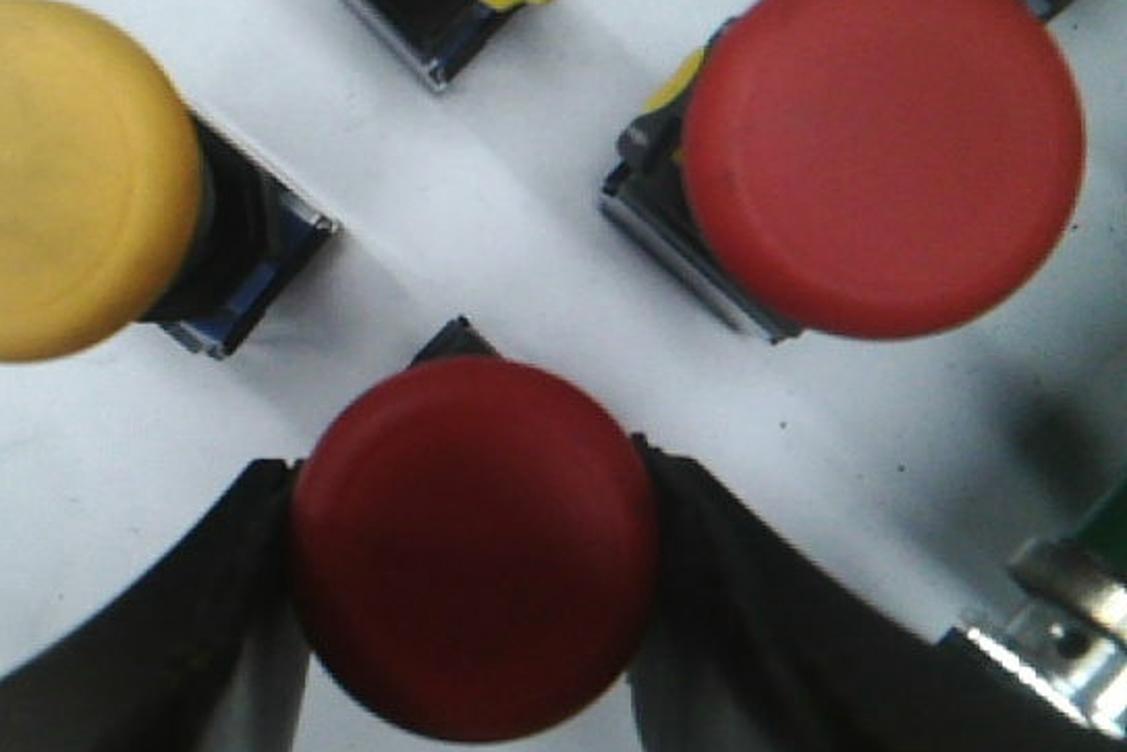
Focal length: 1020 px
To nest the red button at pixel (474, 509) onto the yellow button at pixel (17, 177), which horizontal direction must the red button at pixel (474, 509) move as the camera sees it: right or left?
left

Moving the red button at pixel (474, 509) only sideways to close the gap with the yellow button at pixel (17, 177), does it go left or right?
left

